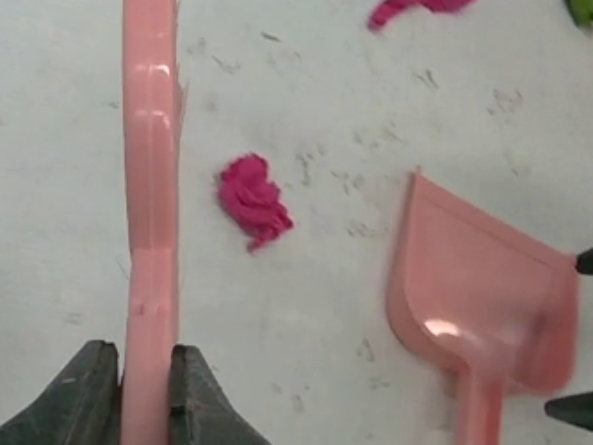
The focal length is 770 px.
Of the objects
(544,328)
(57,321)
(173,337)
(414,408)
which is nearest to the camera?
(173,337)

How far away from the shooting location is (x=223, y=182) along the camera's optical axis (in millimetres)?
465

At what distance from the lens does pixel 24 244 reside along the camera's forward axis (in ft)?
1.338

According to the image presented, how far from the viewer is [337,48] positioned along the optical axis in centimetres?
54.7

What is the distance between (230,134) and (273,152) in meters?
0.031

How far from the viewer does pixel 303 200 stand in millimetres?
501

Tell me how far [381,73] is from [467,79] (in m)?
0.075

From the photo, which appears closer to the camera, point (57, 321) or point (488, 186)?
point (57, 321)

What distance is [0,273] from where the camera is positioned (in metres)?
0.397

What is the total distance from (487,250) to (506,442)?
0.426 ft

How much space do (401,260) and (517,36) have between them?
22.5cm

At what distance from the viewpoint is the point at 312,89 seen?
52.8 cm

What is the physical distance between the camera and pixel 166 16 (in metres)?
0.154

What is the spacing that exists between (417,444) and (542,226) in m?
0.194

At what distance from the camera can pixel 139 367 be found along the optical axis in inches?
4.93

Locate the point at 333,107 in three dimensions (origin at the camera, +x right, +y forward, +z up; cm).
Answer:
(2.3, 53.3, 7.6)

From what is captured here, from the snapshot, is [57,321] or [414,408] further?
[414,408]

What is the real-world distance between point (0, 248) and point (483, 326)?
32.1 centimetres

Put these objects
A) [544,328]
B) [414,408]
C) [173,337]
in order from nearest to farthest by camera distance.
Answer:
[173,337] < [414,408] < [544,328]

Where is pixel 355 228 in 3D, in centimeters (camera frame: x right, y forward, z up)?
(3.6, 51.4, -0.5)

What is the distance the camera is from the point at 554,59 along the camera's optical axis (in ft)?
2.117

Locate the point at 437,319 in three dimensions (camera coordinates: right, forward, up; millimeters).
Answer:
(90, 525, -64)
